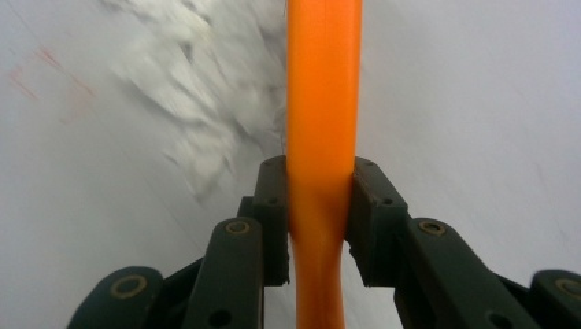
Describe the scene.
Black gripper fingers are closed around a long, smooth orange object that runs from the top to the bottom of the view. Behind it is a pale surface with something white and crumpled at the upper left. There are also some faint reddish marks on the left side.
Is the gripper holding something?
Yes, it is.
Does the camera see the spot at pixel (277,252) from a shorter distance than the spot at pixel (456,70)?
Yes
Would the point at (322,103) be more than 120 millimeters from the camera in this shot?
No
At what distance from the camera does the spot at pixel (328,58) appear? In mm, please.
The spot at pixel (328,58) sits about 83 millimeters away.
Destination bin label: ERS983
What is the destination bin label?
ERS983
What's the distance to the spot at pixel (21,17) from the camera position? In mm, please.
About 171 millimeters from the camera.
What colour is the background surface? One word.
White
